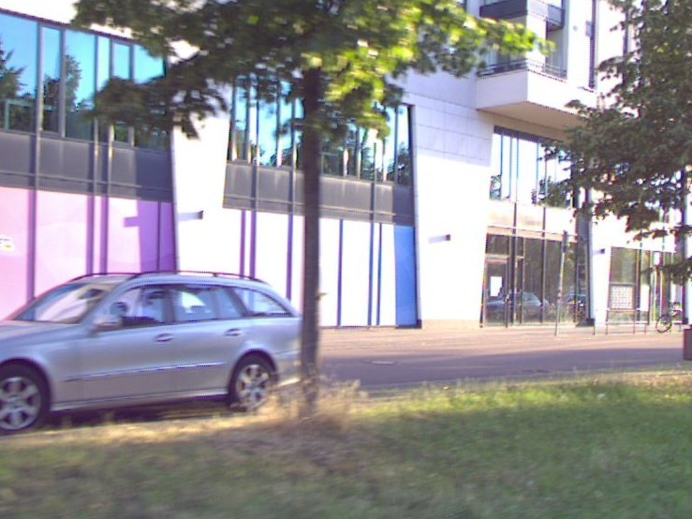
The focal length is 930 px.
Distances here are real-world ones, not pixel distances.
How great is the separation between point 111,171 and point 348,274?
346 inches

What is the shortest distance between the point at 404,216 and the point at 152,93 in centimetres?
2259

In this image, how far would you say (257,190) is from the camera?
25.3 metres

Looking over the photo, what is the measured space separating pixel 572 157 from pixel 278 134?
1061 centimetres

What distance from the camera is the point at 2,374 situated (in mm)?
7647

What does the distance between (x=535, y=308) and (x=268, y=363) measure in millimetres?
26618

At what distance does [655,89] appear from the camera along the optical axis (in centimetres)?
1473

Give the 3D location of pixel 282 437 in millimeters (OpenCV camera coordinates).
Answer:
(-521, 1377, 7465)

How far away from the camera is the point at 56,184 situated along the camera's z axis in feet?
67.6

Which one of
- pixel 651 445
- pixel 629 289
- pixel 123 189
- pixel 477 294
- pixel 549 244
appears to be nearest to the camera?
pixel 651 445

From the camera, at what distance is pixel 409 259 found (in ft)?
98.7

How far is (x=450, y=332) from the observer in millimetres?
27749

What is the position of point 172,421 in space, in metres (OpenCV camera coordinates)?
(-1.59, 1.42, 8.34)

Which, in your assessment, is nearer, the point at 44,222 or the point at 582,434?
the point at 582,434

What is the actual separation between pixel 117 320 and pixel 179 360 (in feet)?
3.07

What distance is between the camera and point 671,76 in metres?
16.3

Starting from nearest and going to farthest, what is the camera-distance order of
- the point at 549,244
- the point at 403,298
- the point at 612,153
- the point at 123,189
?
the point at 612,153, the point at 123,189, the point at 403,298, the point at 549,244

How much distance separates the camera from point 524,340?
25419 millimetres

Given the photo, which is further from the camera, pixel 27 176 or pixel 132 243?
pixel 132 243

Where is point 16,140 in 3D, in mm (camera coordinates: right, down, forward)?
(-7268, -2533, 19879)

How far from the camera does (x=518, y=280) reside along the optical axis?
3468 cm

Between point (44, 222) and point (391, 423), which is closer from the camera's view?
point (391, 423)

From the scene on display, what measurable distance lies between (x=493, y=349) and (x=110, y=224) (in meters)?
9.34
